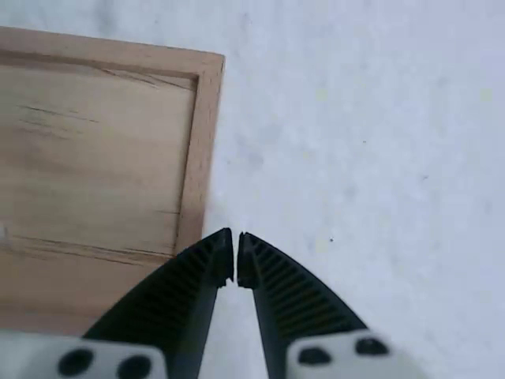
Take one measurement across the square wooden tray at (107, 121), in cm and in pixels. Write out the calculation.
Real span ≈ 12.8 cm
Opposite edges: (77, 333), (112, 41)
Span in the image = sqrt((112 - 77)^2 + (333 - 41)^2) = 294 px
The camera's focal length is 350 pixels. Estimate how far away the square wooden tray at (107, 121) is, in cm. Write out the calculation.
Depth = focal length * real span / span in the image = 350 * 12.8 / 294 = 15.2 cm
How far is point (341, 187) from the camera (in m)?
0.16
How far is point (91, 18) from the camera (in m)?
0.16
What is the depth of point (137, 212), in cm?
15.6
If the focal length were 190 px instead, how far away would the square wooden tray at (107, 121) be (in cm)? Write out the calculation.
Depth = focal length * real span / span in the image = 190 * 12.8 / 294 = 8.3 cm
